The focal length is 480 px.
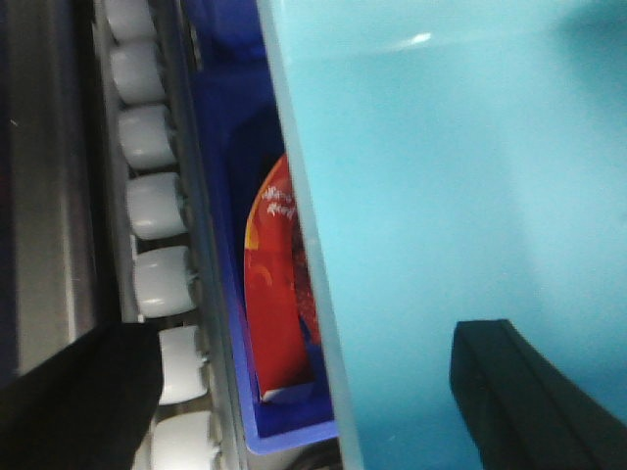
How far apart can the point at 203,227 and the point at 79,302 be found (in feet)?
0.229

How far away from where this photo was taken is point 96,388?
91 millimetres

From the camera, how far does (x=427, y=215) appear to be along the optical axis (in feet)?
0.737

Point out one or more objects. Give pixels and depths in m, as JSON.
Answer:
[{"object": "blue bin", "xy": [470, 176], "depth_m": 0.229}]

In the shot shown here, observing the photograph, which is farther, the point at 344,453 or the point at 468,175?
the point at 468,175

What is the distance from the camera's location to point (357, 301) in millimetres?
216

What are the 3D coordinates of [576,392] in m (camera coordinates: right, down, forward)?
(0.048, 0.031, 0.084)

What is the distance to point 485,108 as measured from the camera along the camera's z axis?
0.237m

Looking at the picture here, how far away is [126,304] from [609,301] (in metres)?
0.232

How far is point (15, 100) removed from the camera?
0.271 meters

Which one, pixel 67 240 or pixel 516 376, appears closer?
pixel 516 376

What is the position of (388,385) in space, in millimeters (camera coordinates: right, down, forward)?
(37, 73, 207)

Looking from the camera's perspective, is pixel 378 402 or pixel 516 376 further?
pixel 378 402

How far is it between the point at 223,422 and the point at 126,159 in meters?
0.147

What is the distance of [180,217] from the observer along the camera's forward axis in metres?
0.255

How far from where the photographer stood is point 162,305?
0.243 metres

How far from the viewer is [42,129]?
265 millimetres

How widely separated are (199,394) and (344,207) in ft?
0.378
